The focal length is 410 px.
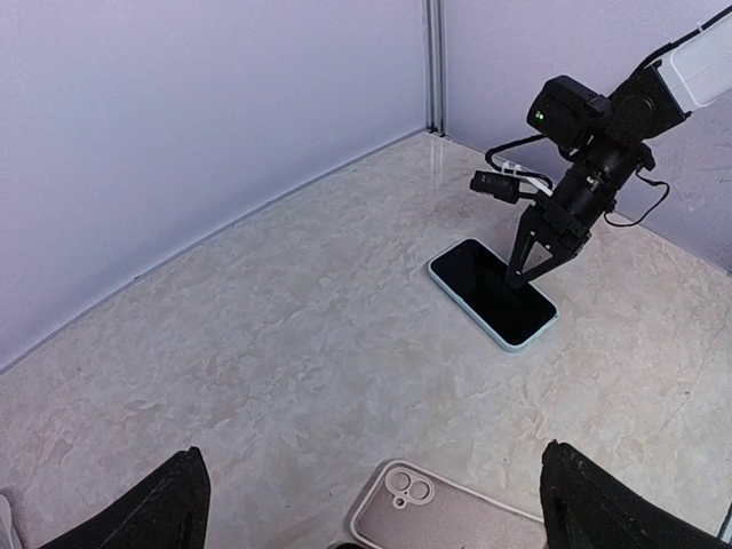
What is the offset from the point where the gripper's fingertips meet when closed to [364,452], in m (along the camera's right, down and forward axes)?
(-0.004, 0.100, 0.228)

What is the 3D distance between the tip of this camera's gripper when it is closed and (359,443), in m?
0.25

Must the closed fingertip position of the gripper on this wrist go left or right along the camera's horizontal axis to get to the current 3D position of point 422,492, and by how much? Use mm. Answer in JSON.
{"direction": "right", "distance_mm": 43}

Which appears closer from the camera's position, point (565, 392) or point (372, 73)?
point (565, 392)

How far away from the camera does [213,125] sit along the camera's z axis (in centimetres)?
52.0

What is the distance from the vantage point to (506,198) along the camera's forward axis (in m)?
0.42

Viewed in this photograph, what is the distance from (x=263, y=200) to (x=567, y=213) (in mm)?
469

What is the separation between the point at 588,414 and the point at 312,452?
25.2 cm

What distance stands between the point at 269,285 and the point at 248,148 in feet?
0.77

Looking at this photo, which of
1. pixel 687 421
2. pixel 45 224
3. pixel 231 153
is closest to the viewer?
pixel 687 421

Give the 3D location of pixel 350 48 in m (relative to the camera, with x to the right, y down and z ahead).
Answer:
(-0.028, -0.377, 0.600)

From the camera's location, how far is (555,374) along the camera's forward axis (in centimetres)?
35.5

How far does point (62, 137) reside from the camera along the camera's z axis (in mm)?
382

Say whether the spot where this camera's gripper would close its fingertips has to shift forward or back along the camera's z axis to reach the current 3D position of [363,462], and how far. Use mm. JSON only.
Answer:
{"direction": "forward", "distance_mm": 221}

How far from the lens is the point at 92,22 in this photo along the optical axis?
33.5 centimetres

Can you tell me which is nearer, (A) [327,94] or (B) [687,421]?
(B) [687,421]

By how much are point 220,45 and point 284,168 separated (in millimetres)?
231

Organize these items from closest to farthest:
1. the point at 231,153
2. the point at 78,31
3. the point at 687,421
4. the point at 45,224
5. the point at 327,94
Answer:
the point at 687,421, the point at 78,31, the point at 45,224, the point at 231,153, the point at 327,94

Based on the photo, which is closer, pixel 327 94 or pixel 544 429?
pixel 544 429

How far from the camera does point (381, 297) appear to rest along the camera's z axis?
451 mm

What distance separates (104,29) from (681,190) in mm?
833

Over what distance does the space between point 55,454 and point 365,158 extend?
65.0 cm

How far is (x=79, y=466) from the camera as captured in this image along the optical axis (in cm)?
31.2

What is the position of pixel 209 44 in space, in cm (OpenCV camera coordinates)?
(-21.1, -31.0, 45.3)

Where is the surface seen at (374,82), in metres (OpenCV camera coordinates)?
(0.013, -0.344, 0.669)

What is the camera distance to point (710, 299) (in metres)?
0.39

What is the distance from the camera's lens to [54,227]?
0.42 m
